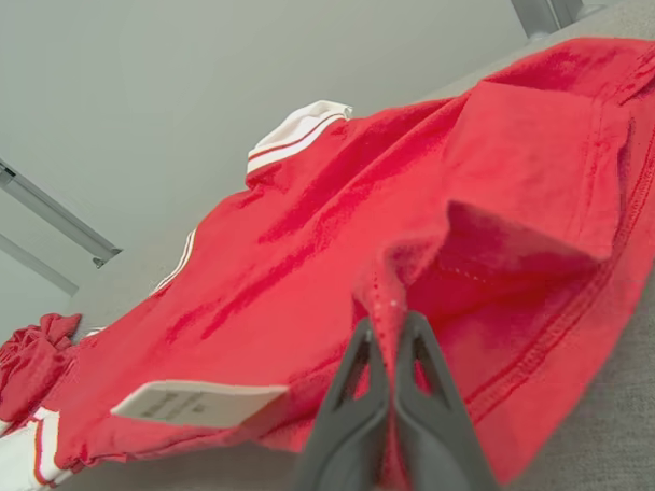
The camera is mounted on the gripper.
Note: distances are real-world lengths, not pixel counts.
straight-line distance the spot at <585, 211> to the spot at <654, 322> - 5 centimetres.
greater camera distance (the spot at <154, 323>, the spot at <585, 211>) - The spot at <154, 323>.
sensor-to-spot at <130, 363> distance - 36 centimetres.
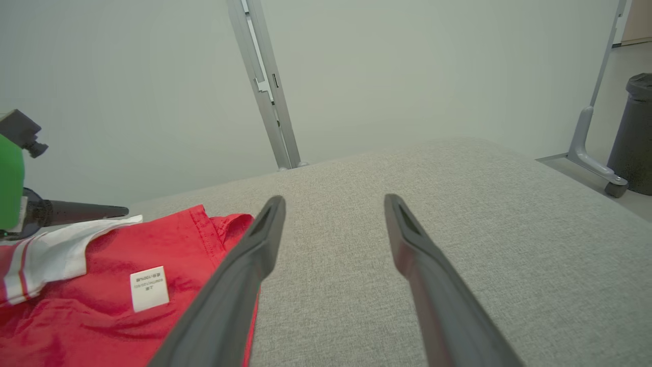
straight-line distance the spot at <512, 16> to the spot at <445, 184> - 64 centimetres.
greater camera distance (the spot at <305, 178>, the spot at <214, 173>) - The spot at <214, 173>.
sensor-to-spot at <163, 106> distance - 66 centimetres.
